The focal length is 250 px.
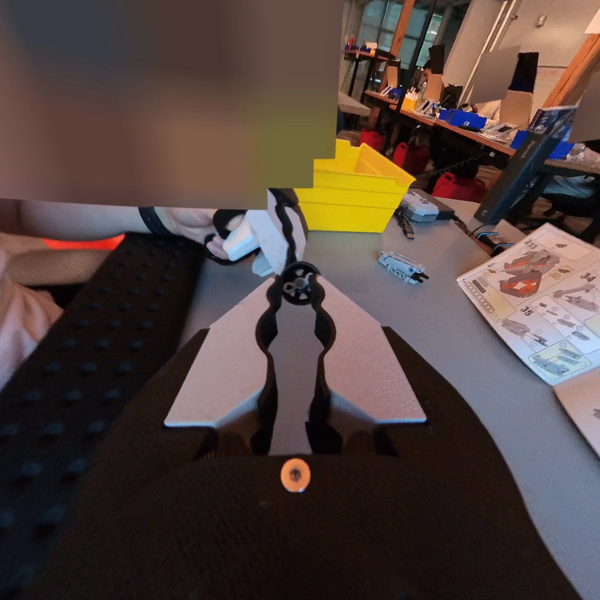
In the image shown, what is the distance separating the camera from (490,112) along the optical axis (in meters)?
2.299

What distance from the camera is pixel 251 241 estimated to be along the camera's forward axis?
20.9 cm

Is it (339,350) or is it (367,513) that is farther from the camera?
(339,350)

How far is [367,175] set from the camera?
0.376 metres

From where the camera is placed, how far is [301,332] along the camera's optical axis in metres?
0.269

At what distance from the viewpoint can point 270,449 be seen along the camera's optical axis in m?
0.184

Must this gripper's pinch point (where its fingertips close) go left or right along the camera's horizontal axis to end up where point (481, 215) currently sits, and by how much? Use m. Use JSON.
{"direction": "right", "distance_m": 0.433}

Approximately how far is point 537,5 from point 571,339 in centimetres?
768.2

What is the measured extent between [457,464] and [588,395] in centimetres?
30.0

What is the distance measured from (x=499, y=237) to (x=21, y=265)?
85.7cm

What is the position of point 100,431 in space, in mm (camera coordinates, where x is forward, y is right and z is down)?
(158, -126, 83)

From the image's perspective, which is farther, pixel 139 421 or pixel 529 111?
pixel 529 111

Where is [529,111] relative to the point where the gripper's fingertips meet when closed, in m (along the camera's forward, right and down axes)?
(1.635, 1.630, -1.329)

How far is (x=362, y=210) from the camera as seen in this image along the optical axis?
42.1 centimetres

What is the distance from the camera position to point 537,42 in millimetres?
4366

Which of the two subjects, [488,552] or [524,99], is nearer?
[488,552]

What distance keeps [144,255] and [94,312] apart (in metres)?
0.090

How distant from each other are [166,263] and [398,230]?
414mm

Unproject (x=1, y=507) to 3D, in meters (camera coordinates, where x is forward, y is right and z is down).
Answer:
(0.128, -0.151, 0.105)

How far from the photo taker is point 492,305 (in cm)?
32.5

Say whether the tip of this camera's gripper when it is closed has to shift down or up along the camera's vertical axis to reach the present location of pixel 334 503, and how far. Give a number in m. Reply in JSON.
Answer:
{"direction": "down", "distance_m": 0.051}

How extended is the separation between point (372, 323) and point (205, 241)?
0.820 feet

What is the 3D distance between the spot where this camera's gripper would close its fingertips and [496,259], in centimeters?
36.2

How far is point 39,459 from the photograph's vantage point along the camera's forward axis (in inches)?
5.65

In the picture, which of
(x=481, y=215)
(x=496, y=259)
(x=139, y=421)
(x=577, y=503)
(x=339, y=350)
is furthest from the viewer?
(x=481, y=215)

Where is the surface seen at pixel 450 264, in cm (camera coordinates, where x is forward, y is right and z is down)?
(42.8, 25.5, -6.1)

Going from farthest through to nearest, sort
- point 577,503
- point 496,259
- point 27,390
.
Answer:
point 496,259, point 577,503, point 27,390
